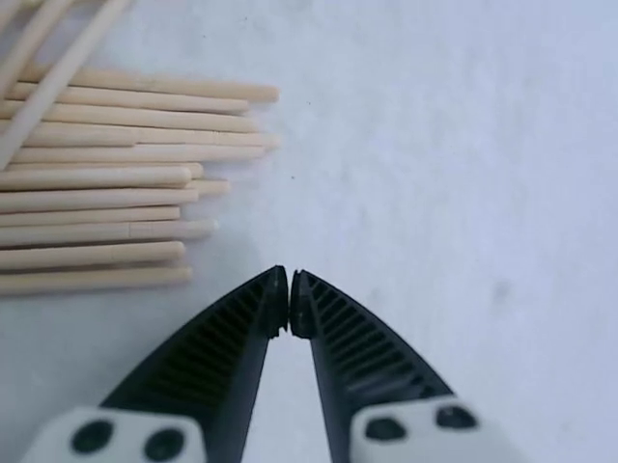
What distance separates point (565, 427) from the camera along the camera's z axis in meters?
0.18

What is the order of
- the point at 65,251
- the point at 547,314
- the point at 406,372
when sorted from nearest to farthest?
the point at 406,372 < the point at 65,251 < the point at 547,314

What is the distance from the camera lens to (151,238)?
14.0cm

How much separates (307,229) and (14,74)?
0.331 feet

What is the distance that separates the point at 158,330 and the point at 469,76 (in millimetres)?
157

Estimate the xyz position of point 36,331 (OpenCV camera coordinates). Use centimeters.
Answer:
(-7.9, 3.2, 13.1)

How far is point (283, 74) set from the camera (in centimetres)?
16.3

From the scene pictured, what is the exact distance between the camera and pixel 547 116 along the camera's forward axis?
0.19 meters

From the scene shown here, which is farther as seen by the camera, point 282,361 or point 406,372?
point 282,361

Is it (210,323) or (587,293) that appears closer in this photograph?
(210,323)

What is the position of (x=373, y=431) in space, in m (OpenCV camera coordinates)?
(0.012, 0.035, 0.075)

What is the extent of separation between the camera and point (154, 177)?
137mm

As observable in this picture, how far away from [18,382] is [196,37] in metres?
0.12

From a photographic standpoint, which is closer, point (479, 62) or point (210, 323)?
point (210, 323)

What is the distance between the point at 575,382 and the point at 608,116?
0.12m

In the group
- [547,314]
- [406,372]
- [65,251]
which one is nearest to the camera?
[406,372]

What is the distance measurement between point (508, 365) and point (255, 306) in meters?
0.11

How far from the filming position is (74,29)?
0.14 metres

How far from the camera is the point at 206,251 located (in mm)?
147

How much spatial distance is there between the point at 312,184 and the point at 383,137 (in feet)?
0.12

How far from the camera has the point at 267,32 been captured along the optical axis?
0.540 ft

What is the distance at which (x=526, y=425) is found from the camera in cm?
17.1

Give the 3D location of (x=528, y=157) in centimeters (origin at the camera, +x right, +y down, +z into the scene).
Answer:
(9.6, -2.9, 18.7)
